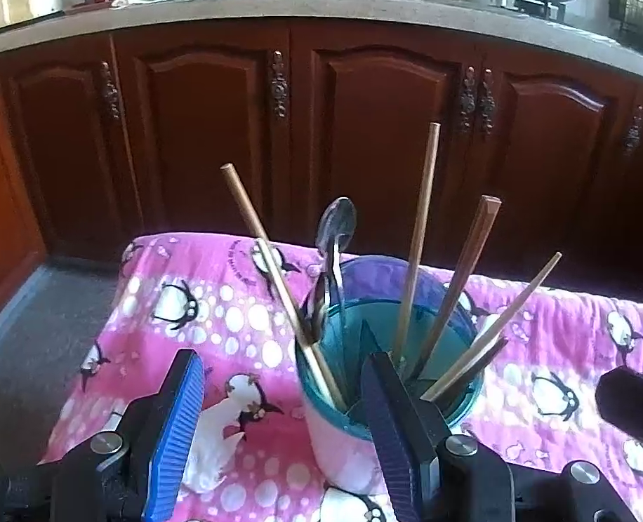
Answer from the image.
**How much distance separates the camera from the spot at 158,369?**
It's roughly 355 mm from the lens.

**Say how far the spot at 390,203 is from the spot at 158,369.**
It's about 753 mm.

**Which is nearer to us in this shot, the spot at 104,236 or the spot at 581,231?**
Looks like the spot at 581,231.

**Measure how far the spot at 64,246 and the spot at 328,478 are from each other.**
Just about 1202 mm.

